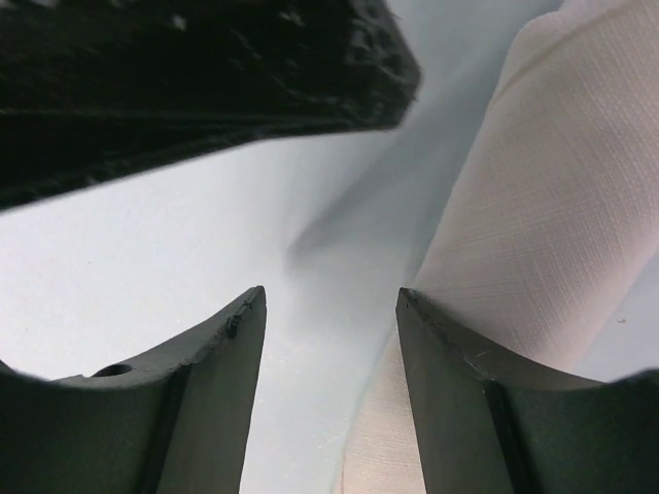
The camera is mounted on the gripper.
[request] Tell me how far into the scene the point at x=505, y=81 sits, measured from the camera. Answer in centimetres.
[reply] ~12.8 centimetres
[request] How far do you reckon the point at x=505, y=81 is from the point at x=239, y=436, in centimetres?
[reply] ~13.4 centimetres
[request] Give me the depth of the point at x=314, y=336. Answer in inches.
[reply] ~7.4 inches
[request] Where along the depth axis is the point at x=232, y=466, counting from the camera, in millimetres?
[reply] ~105 millimetres
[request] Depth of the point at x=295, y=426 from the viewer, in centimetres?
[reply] ~21.4 centimetres
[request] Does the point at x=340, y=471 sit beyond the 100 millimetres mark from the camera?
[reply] yes
